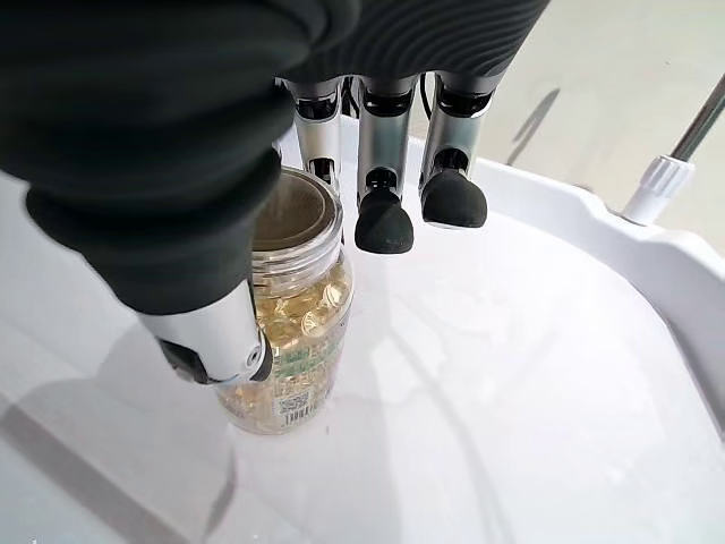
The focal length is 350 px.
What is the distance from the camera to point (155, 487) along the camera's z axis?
12.3 centimetres

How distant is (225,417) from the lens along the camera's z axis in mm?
150

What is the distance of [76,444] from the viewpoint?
0.126m

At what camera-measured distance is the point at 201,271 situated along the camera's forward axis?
0.180 feet

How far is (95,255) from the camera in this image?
1.87 inches

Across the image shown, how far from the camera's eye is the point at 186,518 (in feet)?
0.383

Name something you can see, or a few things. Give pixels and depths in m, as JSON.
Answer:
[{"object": "bottle", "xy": [288, 328], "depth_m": 0.099}]

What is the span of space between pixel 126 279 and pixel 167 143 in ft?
0.080

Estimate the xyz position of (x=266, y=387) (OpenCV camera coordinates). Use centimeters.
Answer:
(-3.0, 3.7, 11.6)

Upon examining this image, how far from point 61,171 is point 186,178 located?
0.50 inches

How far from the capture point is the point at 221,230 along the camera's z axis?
0.051 m

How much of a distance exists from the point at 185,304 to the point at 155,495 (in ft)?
0.336

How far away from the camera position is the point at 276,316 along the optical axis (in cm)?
9.7

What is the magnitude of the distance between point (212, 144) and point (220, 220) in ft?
0.037

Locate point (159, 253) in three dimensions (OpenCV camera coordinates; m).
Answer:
(-0.027, -0.003, 0.048)
